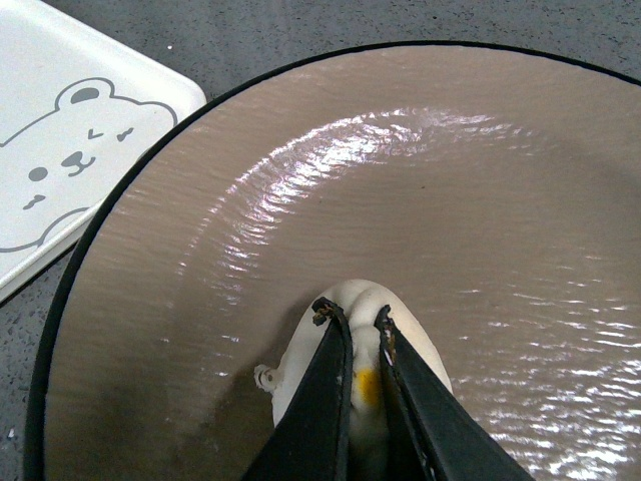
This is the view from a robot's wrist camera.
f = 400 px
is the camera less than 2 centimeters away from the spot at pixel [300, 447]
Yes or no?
no
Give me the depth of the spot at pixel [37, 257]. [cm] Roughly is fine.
17 centimeters
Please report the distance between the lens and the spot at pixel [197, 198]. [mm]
141 millimeters
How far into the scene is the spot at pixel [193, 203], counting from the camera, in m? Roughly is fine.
0.14 meters
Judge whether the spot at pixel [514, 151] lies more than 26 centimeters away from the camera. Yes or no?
no
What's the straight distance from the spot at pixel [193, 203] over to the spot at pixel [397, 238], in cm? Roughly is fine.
7 centimeters
